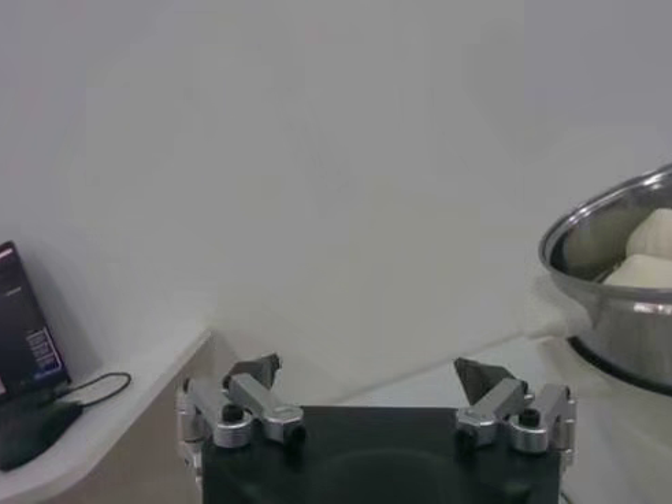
Could you estimate how far point (653,360) is from the camera, in centimeters? Number only.
Answer: 27.1
camera to point (403,384) distance pls
Give it in centimeters. Number only.
Answer: 71.3
How much farther than point (534,301) is point (177,273) from the camera, in centimeters? Number only.
Answer: 41.1
the depth at point (346,69), in centimeters? Number only.
Answer: 66.0
From the camera, how far is point (416,351), in centimeters? Number only.
Answer: 71.8
